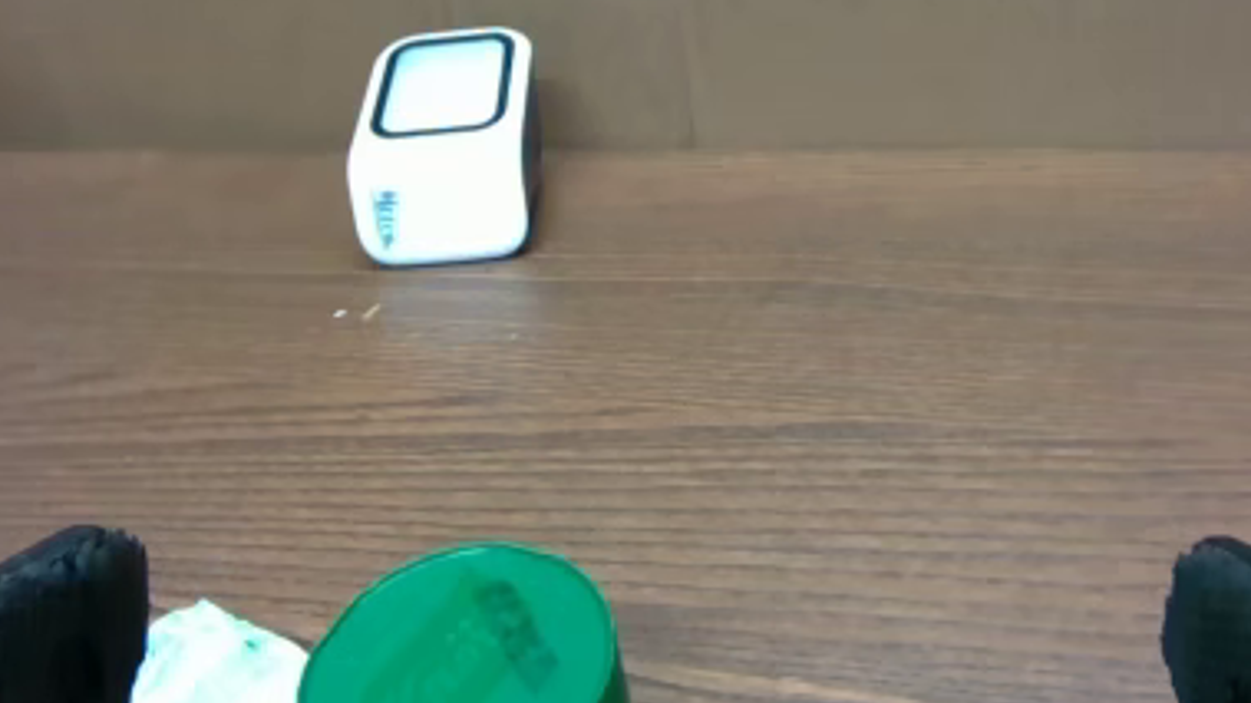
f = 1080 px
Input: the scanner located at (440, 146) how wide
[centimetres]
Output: I'd put it at 9.0 cm.
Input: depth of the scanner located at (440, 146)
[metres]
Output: About 0.538 m.
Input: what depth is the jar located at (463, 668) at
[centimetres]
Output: Around 21.7 cm.
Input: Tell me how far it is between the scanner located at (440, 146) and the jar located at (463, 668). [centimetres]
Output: 34.9 cm
